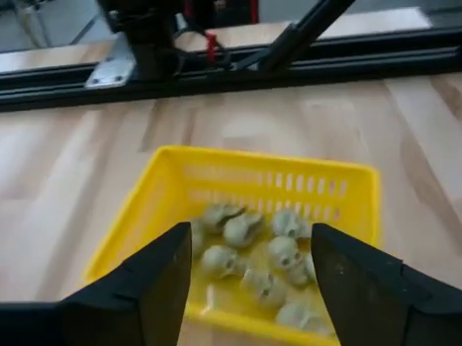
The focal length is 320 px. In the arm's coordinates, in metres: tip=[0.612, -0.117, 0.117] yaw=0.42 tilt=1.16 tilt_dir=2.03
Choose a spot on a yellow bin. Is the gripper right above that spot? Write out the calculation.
Yellow bin: at (200, 178)
Where the gripper would land: (257, 314)
Offset right in the picture ≈ -0.036 m
Offset up in the picture ≈ 0.113 m
Picture right, in the arm's axes = (cos(yaw), sin(yaw)) = (cos(0.42), sin(0.42)) = (0.913, 0.408)
Picture up, in the arm's axes = (-sin(yaw), cos(yaw)) = (-0.408, 0.913)
Move = offset right · picture right + offset up · picture up = -0.036 · (0.913, 0.408) + 0.113 · (-0.408, 0.913) = (-0.079, 0.088) m
Target = tip + move = (0.612, -0.117) + (-0.079, 0.088) = (0.533, -0.029) m
Length of the move = √((-0.079)² + 0.088²) = 0.118 m
Lined up (within 0.02 m)? 0.118 ≥ 0.02, so no
